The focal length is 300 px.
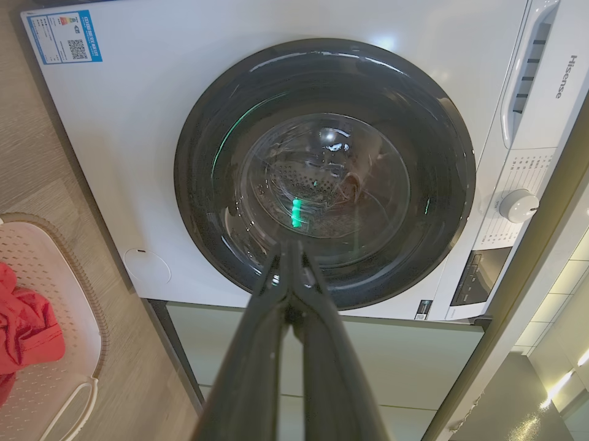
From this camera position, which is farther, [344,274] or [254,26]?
[344,274]

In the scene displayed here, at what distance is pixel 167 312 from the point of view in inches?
31.45

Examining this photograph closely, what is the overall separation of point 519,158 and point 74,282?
66.6 centimetres

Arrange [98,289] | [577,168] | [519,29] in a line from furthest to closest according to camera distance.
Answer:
[98,289], [577,168], [519,29]

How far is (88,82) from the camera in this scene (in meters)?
0.46

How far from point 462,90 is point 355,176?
19.1cm

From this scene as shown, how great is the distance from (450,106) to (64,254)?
21.32 inches

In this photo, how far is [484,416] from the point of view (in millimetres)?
1165

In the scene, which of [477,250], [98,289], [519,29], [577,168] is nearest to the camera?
[519,29]

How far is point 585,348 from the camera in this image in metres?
1.10

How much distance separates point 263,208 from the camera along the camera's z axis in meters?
0.56

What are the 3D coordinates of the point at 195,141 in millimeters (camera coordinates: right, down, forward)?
(-150, -121, 456)

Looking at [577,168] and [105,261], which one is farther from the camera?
[105,261]

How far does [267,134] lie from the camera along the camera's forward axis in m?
0.47

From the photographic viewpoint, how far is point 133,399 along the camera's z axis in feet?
2.64

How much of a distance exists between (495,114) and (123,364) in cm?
93.7

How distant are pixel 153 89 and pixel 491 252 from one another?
0.63 m

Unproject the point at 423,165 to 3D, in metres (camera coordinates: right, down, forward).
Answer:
(0.190, -0.082, 0.440)

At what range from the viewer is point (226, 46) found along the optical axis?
15.85 inches

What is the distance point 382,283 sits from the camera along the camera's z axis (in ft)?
1.86

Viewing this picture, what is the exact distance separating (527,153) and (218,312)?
2.315ft

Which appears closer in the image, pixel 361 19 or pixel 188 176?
pixel 361 19

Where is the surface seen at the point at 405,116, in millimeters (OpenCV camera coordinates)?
(149, -140, 396)
